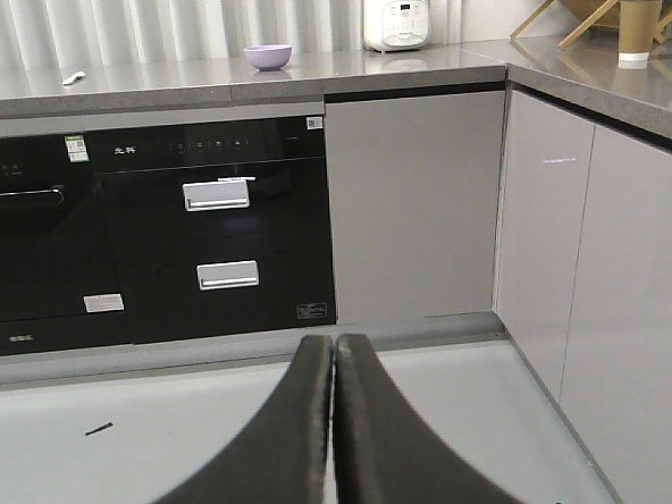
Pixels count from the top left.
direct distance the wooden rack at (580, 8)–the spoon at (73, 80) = 152 centimeters.
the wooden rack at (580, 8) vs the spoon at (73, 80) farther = The wooden rack.
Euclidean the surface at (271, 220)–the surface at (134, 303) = 46 centimeters.
